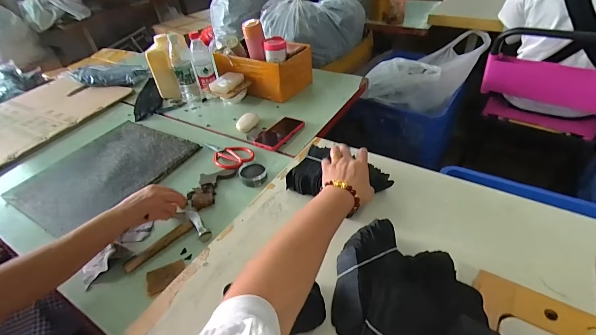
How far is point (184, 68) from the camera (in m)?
1.036
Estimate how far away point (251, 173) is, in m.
0.737
